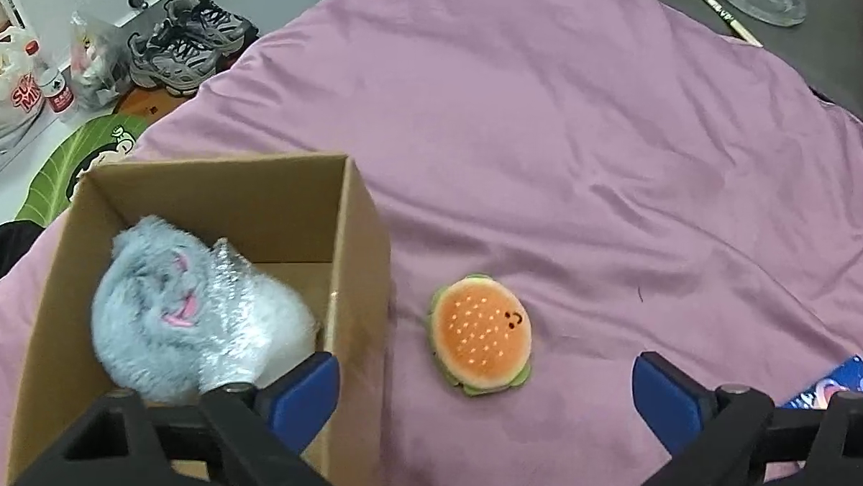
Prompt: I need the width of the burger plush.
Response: ~1.9 in

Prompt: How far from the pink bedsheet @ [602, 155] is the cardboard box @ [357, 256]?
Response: ~7.3 in

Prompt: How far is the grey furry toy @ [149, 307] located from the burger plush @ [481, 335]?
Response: ~6.1 in

